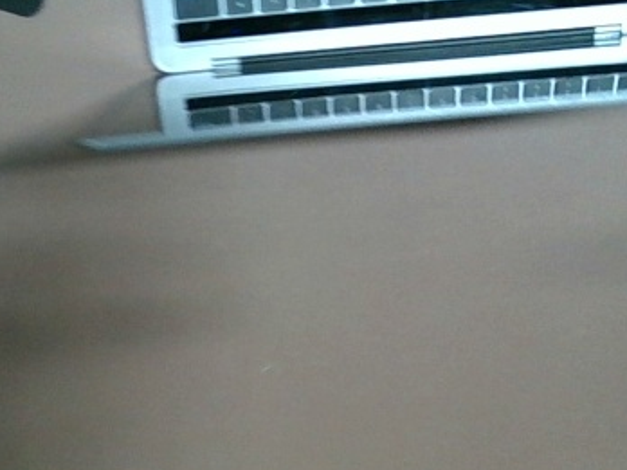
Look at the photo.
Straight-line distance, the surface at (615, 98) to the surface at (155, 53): 27.3 cm.
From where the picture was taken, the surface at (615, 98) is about 43.4 cm away.
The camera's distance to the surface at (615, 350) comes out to 49.6 cm.
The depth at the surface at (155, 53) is 39.3 cm.
